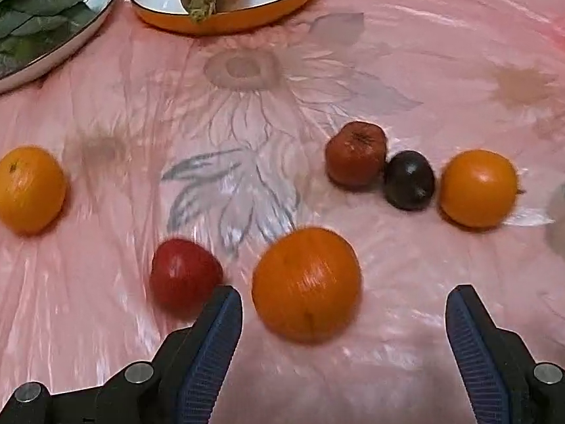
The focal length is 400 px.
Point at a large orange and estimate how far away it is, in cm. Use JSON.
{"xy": [306, 283], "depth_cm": 14.2}
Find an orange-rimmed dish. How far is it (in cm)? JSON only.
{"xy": [272, 7], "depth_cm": 27.3}
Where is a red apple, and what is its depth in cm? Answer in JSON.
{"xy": [183, 274], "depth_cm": 14.7}
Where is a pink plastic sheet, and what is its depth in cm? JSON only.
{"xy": [404, 41], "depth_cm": 27.8}
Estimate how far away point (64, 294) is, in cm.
14.9
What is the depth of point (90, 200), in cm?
18.0
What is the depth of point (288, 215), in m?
0.19
